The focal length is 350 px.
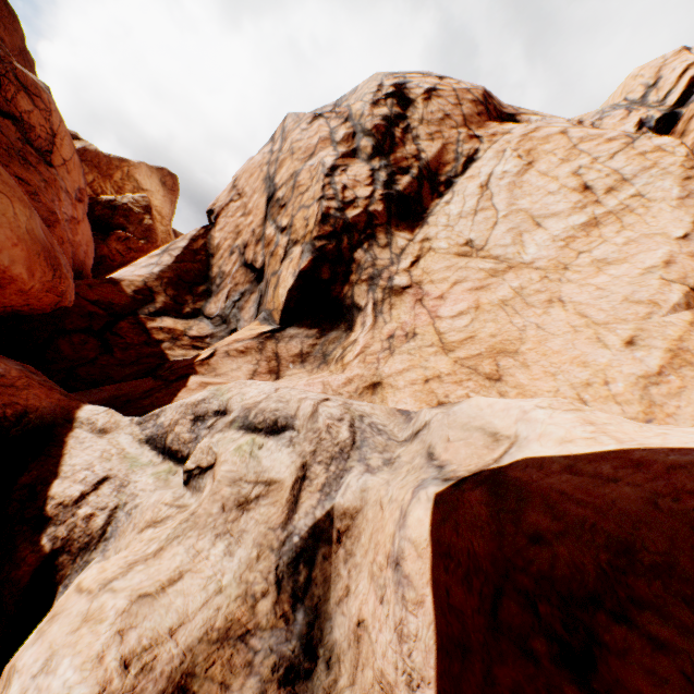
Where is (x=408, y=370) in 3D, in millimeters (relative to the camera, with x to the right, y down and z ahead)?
(1728, 674, 9847)

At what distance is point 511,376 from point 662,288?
14.1 ft

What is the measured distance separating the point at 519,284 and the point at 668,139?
8564mm

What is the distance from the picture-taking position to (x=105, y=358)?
562 inches

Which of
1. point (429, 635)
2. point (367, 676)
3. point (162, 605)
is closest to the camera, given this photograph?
point (429, 635)

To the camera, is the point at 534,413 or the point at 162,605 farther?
the point at 162,605

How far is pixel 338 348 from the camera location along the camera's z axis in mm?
13211

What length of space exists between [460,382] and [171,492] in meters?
6.80

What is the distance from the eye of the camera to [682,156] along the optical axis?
1215cm

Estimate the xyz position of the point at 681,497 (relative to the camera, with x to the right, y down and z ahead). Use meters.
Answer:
(1.24, 0.56, 1.30)

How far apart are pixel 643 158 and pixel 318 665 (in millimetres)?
17381

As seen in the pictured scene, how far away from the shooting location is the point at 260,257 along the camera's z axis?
17503 millimetres

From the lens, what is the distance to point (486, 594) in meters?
1.61

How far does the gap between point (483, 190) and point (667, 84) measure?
1102cm

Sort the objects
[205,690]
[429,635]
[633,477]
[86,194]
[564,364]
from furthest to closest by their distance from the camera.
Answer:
[86,194] → [564,364] → [205,690] → [429,635] → [633,477]

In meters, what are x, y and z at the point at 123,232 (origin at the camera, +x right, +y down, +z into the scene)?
(-26.16, -13.42, 40.83)

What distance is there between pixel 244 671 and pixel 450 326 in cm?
947

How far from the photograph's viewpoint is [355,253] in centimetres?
1407

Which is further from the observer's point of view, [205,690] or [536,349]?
[536,349]

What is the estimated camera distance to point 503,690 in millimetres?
1436

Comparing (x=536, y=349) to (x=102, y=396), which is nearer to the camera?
(x=536, y=349)

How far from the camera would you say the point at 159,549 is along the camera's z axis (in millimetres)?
3414

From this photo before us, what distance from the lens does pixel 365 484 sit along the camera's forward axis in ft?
11.0
